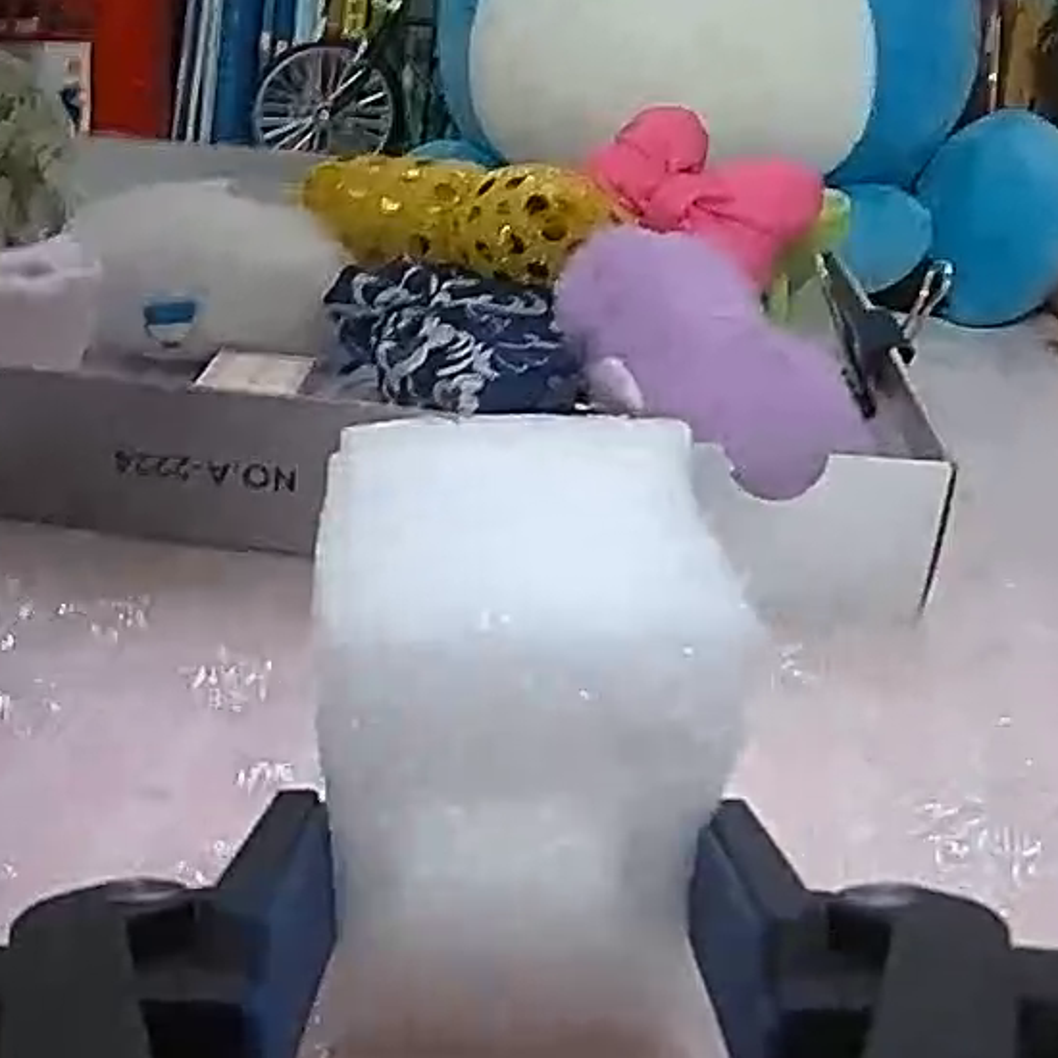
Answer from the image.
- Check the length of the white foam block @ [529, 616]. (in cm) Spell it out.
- seven centimetres
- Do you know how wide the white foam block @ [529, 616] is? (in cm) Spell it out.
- four centimetres
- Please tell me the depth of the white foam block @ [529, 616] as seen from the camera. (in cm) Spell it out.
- thirteen centimetres
